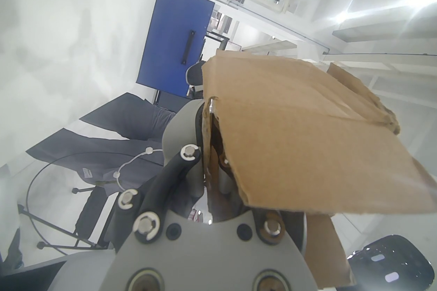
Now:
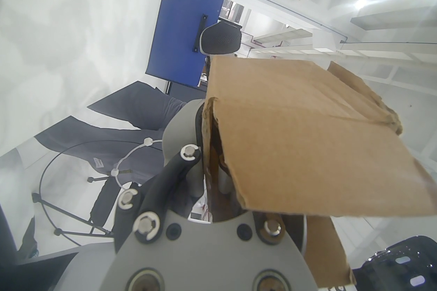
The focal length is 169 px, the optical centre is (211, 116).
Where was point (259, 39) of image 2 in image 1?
[247, 49]
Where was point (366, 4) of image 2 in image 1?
[348, 18]
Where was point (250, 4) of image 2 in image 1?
[238, 16]
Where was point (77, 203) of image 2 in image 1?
[61, 214]
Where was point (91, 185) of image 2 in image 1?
[76, 196]
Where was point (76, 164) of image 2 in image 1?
[61, 175]
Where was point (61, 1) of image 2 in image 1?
[62, 26]
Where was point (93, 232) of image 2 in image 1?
[78, 245]
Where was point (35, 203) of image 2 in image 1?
[20, 215]
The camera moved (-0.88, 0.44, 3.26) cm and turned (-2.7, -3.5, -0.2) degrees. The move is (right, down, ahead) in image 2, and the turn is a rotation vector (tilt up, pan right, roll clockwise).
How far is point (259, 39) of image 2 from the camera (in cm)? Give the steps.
Match in image 1: (247, 49)
Lens distortion: small
With the camera's turn undone = (247, 49) rotated by (2.7, 3.5, 0.2) degrees = (259, 39)
Parallax in x = 259 − 259 = 0 px, too small to triangulate
Depth by eye ≈ 666.6 cm
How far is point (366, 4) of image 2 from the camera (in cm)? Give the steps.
Match in image 1: (348, 18)
Lens distortion: too large to triangulate
Depth by eye ≈ 419.1 cm
